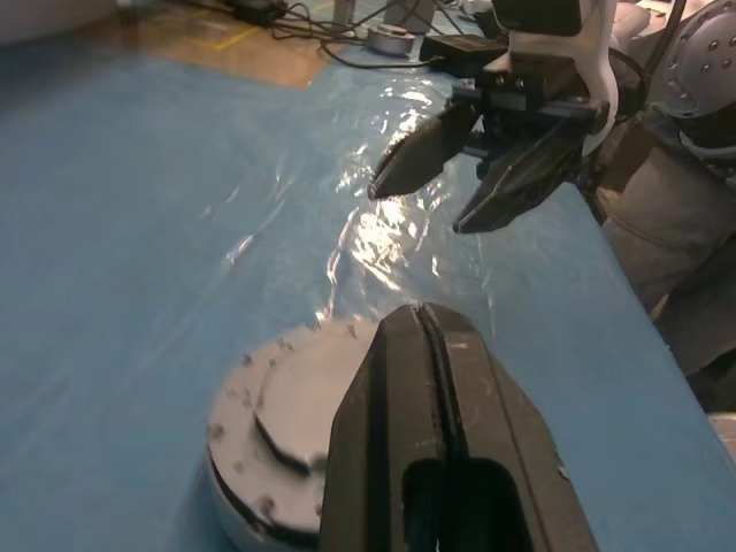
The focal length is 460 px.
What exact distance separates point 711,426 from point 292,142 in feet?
1.326

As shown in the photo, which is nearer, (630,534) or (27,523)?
(27,523)

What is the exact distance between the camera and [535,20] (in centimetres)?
20.4

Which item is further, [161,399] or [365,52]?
[365,52]

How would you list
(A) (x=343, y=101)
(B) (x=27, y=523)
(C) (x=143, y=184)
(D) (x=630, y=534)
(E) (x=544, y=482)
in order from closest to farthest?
(E) (x=544, y=482)
(B) (x=27, y=523)
(D) (x=630, y=534)
(C) (x=143, y=184)
(A) (x=343, y=101)

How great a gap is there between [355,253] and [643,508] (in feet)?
0.719

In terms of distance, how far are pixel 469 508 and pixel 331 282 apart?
241 millimetres

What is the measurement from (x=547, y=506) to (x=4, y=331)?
0.271 metres

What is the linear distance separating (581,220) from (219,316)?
0.334 metres

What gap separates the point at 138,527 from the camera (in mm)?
170

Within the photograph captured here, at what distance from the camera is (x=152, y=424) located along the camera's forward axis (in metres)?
0.203

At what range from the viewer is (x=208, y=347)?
0.791ft

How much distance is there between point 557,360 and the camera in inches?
10.68

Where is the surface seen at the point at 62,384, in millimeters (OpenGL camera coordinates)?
(-144, -49, -211)

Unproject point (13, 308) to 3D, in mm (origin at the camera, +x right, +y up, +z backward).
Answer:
(-192, -15, -242)

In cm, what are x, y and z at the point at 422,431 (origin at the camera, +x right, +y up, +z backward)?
(0.7, -2.1, -6.2)

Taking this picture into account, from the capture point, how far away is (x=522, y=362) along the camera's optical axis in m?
0.265

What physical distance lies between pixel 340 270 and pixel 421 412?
24.8 centimetres

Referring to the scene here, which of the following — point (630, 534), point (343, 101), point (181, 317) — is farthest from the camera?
point (343, 101)

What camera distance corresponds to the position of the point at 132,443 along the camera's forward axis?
0.195 meters

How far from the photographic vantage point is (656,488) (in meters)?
0.214

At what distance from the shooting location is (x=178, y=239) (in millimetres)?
309

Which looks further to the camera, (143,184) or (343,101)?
(343,101)
